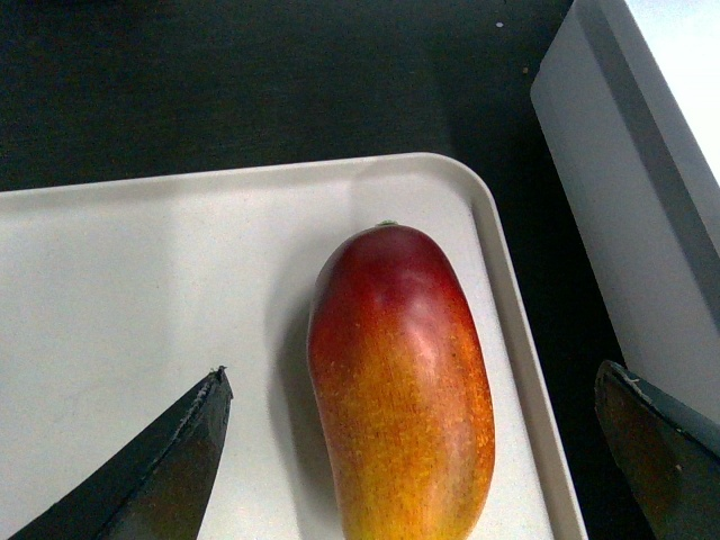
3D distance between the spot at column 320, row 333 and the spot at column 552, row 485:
4.2 inches
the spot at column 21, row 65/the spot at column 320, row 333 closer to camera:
the spot at column 320, row 333
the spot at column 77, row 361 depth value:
7.5 inches
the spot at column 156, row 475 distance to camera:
2.8 inches
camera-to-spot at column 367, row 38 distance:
10.8 inches
